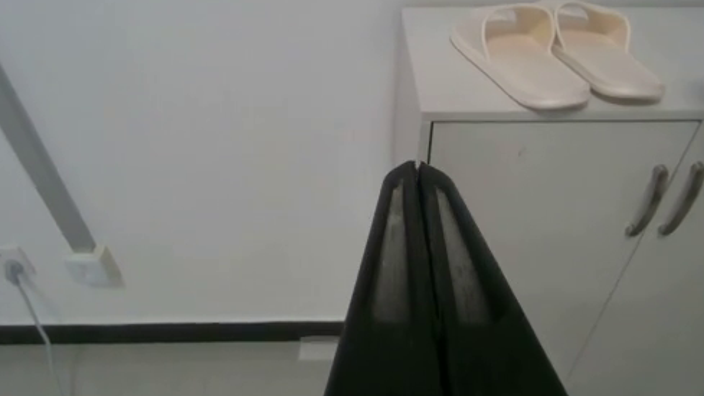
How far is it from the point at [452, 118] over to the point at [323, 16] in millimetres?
approximately 268 mm
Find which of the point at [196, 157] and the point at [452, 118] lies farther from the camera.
the point at [196, 157]
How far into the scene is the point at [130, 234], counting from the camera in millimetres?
approximately 742 mm
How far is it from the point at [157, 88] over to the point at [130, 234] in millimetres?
approximately 267 mm
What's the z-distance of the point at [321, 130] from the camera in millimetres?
approximately 627 mm
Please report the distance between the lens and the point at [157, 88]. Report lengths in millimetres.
approximately 587 mm
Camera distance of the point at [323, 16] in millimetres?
approximately 534 mm
